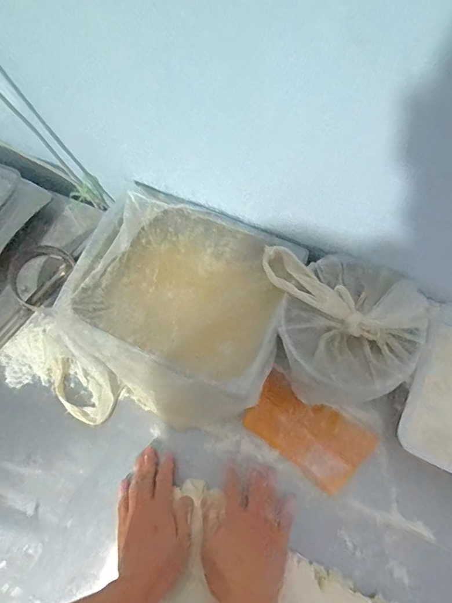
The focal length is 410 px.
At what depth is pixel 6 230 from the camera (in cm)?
67.9

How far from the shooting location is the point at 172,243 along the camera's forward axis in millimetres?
663

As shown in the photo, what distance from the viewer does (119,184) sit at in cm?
77.2

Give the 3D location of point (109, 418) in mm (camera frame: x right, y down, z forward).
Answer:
(-180, 182, 635)

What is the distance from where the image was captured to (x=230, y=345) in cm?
57.5

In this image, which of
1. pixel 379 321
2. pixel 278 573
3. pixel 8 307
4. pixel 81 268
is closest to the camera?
pixel 278 573

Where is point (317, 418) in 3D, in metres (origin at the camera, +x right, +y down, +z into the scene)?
(0.138, 0.176, 0.618)

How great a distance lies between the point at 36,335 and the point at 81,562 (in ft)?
1.14

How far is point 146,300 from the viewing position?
624 mm

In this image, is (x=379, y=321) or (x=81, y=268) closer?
(x=379, y=321)

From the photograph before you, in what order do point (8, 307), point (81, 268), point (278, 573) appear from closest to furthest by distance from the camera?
point (278, 573)
point (81, 268)
point (8, 307)

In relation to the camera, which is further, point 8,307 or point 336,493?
point 8,307

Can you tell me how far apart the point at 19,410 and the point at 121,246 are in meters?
0.30

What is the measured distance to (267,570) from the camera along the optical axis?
48.0 centimetres

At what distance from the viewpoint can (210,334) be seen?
0.59 meters

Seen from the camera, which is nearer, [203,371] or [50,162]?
[203,371]

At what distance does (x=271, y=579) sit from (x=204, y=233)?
475 mm

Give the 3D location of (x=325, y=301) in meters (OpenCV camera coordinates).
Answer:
(0.138, 0.000, 0.565)

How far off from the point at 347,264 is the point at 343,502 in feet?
1.10

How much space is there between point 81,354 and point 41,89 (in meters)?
0.42

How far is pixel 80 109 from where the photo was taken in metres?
0.68

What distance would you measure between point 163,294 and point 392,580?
502 mm

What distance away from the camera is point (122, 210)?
0.66 m
